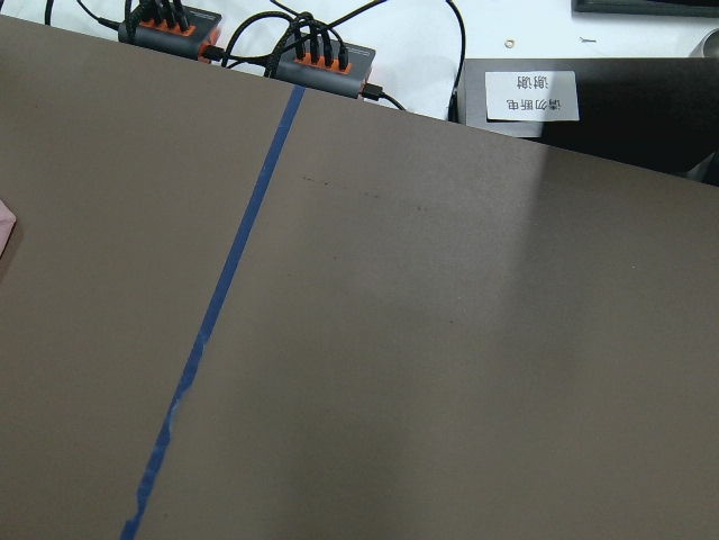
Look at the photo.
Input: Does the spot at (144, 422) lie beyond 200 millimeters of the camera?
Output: Yep
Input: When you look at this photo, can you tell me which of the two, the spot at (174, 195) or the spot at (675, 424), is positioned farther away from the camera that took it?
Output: The spot at (174, 195)
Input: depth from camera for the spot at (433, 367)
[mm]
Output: 378 millimeters
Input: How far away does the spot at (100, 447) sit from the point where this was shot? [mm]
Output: 375 millimeters
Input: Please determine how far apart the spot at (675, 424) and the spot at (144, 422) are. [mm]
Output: 377 millimeters
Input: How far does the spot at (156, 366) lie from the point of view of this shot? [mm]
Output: 387 millimeters
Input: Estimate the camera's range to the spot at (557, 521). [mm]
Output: 349 millimeters
